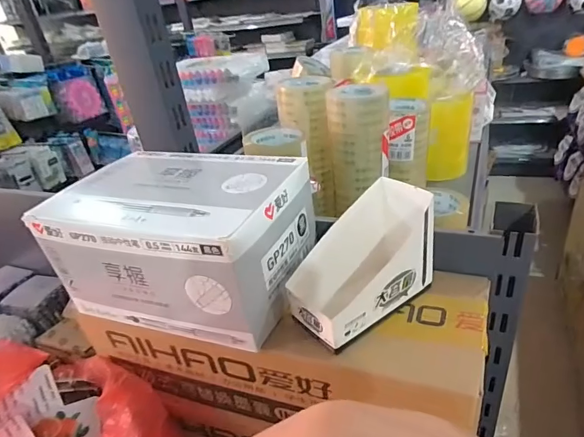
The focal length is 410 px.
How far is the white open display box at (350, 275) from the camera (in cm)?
37.3
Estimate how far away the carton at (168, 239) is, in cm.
41.1
